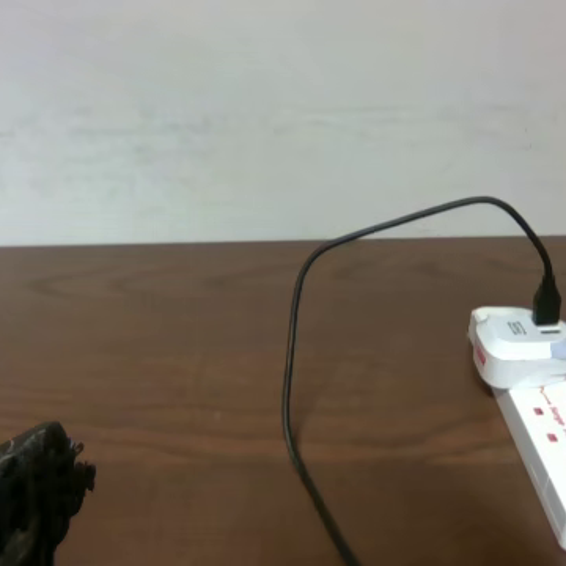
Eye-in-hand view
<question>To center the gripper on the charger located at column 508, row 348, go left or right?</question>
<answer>Right</answer>
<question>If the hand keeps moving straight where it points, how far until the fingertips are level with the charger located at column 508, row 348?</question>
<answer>Approximately 0.21 m</answer>
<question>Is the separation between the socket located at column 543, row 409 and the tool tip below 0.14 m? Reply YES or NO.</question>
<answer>NO</answer>
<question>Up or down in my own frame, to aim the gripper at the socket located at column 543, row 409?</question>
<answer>Down</answer>
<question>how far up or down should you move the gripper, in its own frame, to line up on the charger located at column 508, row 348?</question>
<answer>0.11 m down</answer>
